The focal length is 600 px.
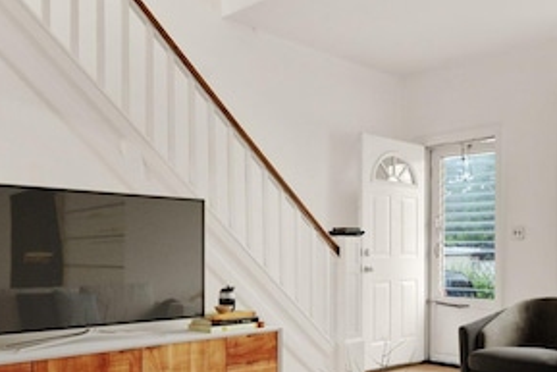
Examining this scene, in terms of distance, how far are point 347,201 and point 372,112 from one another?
3.08ft

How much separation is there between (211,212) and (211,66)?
1.44m

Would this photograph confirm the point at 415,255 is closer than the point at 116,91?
No

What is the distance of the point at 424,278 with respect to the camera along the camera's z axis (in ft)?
18.8

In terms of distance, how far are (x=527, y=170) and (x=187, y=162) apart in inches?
108

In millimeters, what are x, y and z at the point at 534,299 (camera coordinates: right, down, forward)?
(1917, 846, 4196)

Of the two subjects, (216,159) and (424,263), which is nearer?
(216,159)

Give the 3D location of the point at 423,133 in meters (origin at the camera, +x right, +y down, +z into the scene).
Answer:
(1.42, -0.51, 5.84)

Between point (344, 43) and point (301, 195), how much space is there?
1334mm

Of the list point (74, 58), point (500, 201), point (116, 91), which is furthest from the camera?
point (500, 201)

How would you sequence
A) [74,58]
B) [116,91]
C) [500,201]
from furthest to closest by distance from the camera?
1. [500,201]
2. [116,91]
3. [74,58]

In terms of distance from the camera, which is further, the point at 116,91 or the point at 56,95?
the point at 116,91

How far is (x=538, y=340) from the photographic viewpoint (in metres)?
4.06

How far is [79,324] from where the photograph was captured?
311 cm

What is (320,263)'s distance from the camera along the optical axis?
4.65 m

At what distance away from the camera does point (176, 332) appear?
3426 mm

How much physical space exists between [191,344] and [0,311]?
2.76 feet

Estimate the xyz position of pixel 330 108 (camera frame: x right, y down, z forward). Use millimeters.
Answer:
(493, -682, 5542)

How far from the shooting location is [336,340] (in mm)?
4233

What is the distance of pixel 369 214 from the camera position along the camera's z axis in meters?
5.39

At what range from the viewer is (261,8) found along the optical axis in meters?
4.69

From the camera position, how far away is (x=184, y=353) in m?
3.17

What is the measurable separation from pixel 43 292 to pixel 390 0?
2876 millimetres
